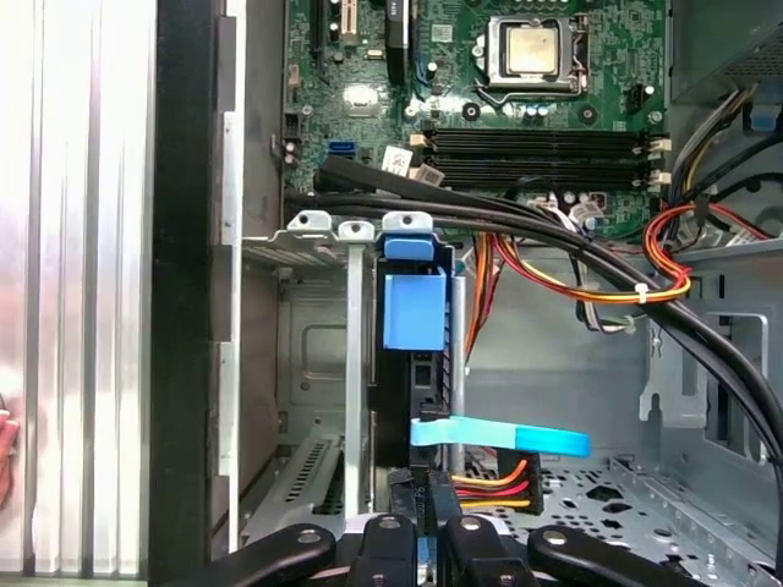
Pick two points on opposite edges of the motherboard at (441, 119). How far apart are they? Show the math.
Actual size: about 24.5 cm
Edge pixels: (284, 119), (664, 119)
Size in the image = 664 - 284 = 380 px
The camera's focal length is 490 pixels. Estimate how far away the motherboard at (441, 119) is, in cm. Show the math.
Depth = focal length * actual size / size in the image = 490 * 24.5 / 380 = 31.6 cm
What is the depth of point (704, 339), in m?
0.22
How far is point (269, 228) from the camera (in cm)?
28.5
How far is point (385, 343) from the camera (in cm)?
16.9
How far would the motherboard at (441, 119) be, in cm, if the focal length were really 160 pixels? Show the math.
Depth = focal length * actual size / size in the image = 160 * 24.5 / 380 = 10.3 cm
